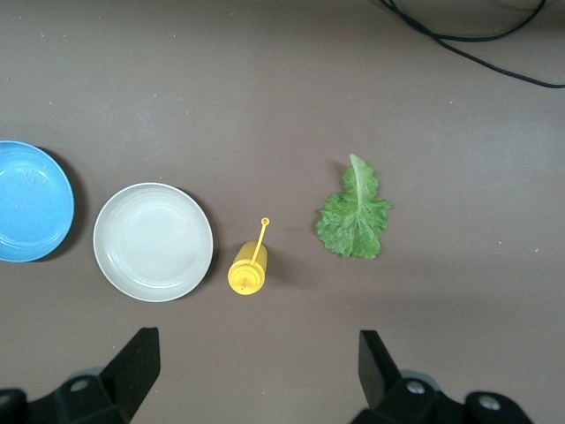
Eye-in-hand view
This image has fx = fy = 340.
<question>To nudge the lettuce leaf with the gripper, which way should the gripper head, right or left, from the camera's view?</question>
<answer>right</answer>
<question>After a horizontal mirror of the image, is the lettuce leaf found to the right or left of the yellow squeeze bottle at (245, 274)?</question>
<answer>left</answer>
